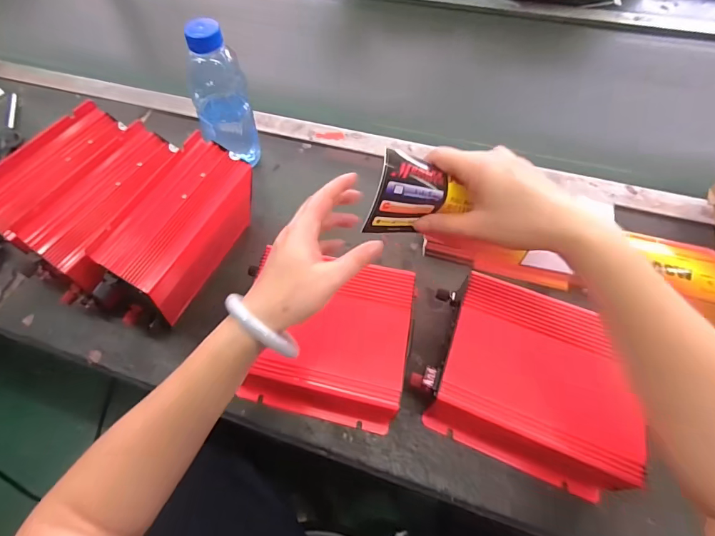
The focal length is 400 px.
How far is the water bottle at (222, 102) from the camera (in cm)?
53.4
